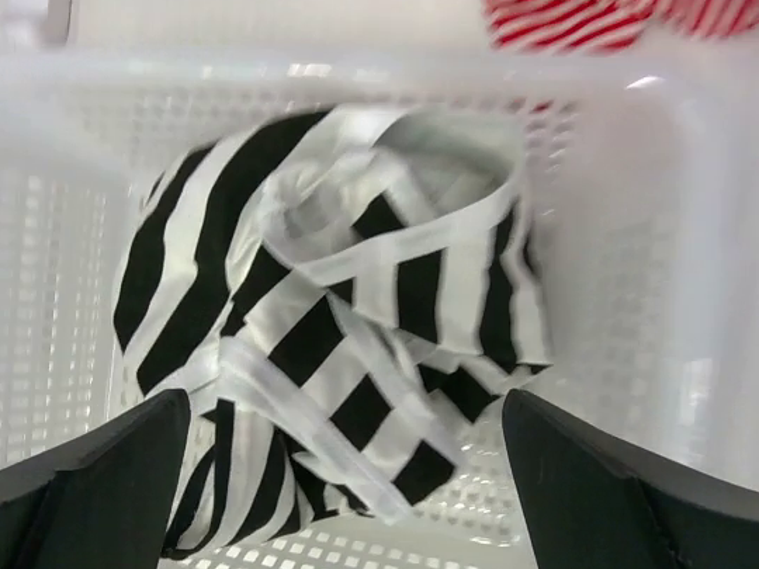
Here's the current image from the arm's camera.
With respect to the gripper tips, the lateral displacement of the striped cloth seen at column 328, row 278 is 0.008m to the left.
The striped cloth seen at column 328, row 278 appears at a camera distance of 0.236m.
